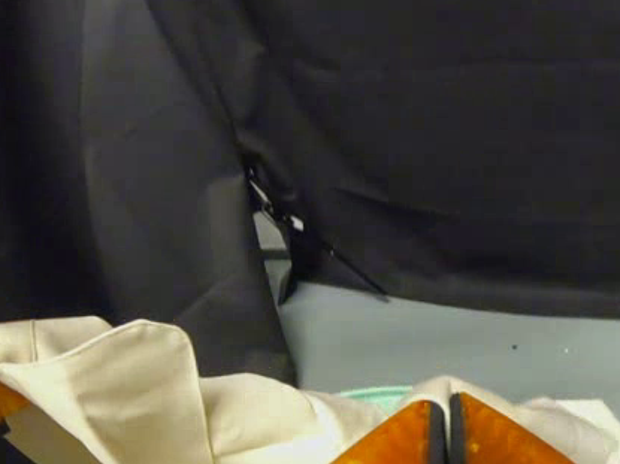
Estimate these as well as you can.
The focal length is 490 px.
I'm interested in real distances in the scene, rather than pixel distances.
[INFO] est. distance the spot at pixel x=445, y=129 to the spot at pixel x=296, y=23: 38.4 centimeters
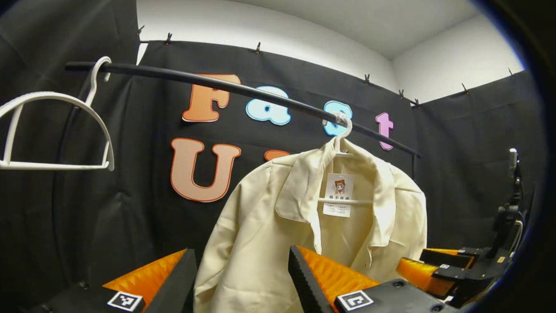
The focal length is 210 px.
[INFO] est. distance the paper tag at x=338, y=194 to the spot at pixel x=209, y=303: 36.8 centimeters
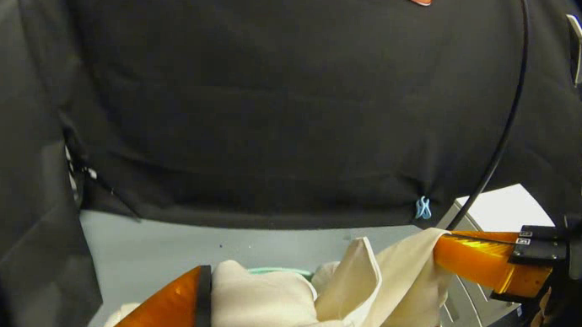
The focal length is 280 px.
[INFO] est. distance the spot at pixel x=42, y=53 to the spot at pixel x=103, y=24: 20.2 centimeters
